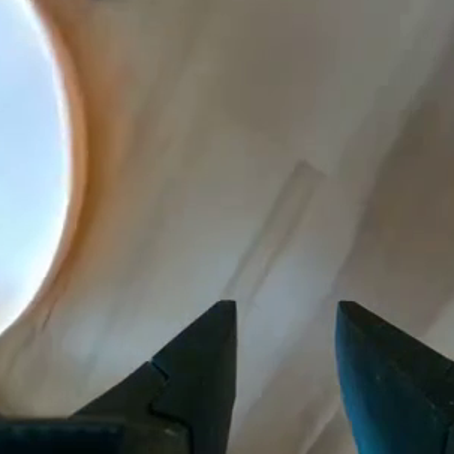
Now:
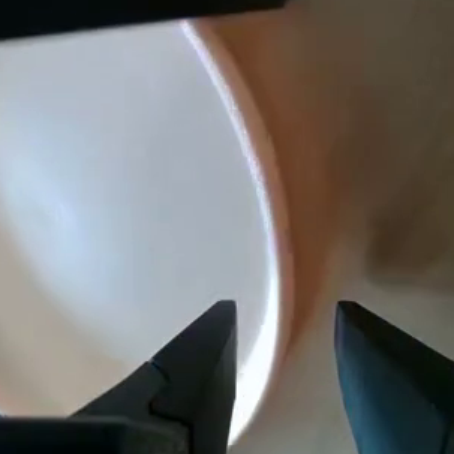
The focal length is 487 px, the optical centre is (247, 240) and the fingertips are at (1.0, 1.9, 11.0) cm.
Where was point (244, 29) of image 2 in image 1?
[70, 16]
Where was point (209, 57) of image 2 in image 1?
[42, 29]
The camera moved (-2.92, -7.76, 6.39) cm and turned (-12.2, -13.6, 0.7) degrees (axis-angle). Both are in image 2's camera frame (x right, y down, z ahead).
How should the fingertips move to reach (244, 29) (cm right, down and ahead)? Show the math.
In image 1: (70, 16)
Lens distortion: small
Corrected for the turn = (70, 16) rotated by (12.2, 13.6, -0.7) degrees = (175, -105)
Parallax in y = -105 - 29 = -134 px
Pixels from centre = -105 - 240 = -345 px
Depth = (focal length * move down - pixels from centre * move ahead) / parallax = (487 * (-7.76) - (-345) * 6.39) / (-134) = (-3779.12 - (-2204.55)) / (-134) = -1574.57 / (-134) = 11.8 cm
Right of the camera = (x - centre x) * depth / focal length = (244 - 247) * 11.8 / 487 = -0.1 cm
Down from the camera = (y - centre y) * depth / focal length = (29 - 240) * 11.8 / 487 = -5.1 cm
From the fingertips = (right, down, depth) - fingertips = (-0.1, -5.1, 11.8) - (1.0, 1.9, 11.0) = (-1.1, -7.0, 0.8) cm
Would closing now pinch that exact spot? no
